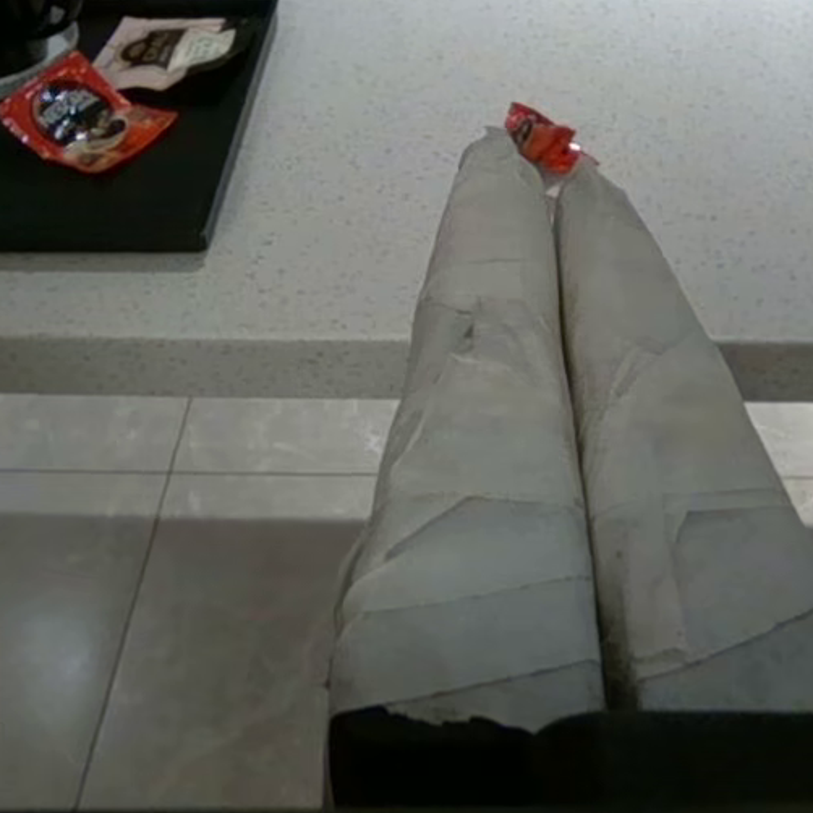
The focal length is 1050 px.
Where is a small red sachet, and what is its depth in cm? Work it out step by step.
Pixel: (70, 114)
Edges: (25, 84), (137, 153)
Size in pixels = sqrt((137 - 25)^2 + (153 - 84)^2) = 132 px
True size ≈ 7.4 cm
Depth = focal length * true size / size in pixels = 1050 * 7.4 / 132 = 58.9 cm
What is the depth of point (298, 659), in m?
1.263
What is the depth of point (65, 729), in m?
1.196
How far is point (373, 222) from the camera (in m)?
0.514
